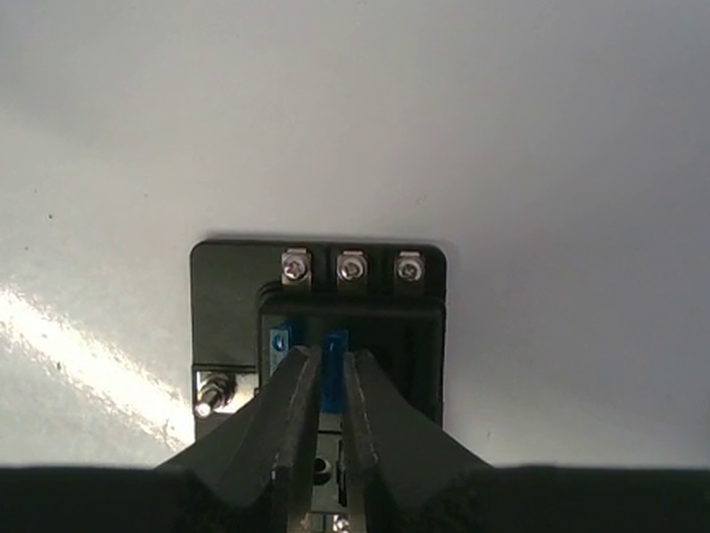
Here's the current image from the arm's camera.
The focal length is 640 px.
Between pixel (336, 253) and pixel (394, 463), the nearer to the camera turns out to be pixel (394, 463).
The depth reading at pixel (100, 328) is 18.5 cm.
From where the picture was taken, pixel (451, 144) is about 17.0 cm away.
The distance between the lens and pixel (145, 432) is 18.9 cm.
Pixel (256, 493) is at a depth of 6.6 cm.
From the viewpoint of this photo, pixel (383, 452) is 8.4 cm away.
